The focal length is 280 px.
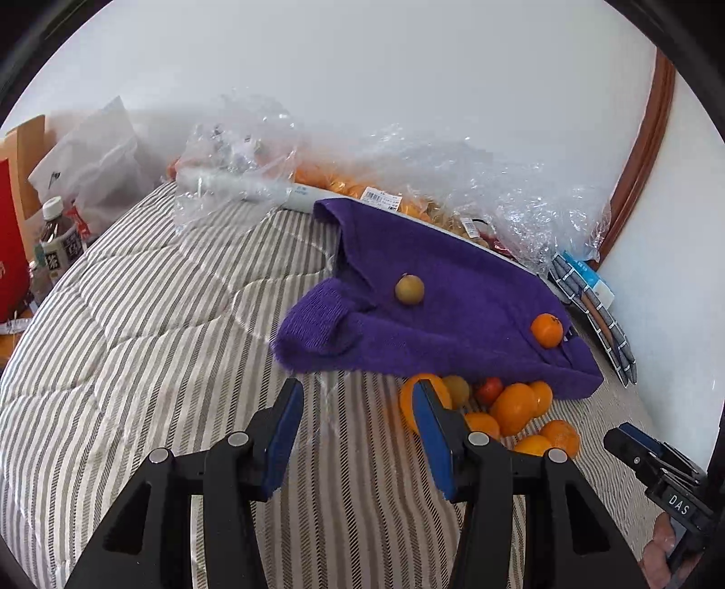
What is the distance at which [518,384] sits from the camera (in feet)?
0.578

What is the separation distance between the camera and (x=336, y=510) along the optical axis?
114 mm

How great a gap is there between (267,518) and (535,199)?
0.542 metres

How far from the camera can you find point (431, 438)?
0.291ft

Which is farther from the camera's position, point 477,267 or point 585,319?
point 585,319

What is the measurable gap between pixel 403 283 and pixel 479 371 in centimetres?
9.9

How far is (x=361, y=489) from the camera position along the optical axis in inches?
5.00

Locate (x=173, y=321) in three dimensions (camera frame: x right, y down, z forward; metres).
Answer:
(-0.126, 0.006, 0.161)

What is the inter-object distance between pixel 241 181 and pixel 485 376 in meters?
0.301

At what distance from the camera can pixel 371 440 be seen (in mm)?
152

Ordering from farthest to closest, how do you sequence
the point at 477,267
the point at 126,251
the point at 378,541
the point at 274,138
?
the point at 477,267, the point at 274,138, the point at 126,251, the point at 378,541

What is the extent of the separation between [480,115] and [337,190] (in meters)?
0.309

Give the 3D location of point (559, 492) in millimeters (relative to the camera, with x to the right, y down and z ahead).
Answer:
(54, 48, 48)

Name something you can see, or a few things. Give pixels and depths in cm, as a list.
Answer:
- purple towel (453, 290): 30.2 cm
- striped quilt (136, 340): 13.9 cm
- striped bedding (136, 317): 14.9 cm

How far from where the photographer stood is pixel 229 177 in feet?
0.817

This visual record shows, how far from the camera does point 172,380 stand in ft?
0.433

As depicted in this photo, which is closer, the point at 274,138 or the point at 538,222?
the point at 274,138

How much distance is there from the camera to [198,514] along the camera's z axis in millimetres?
88
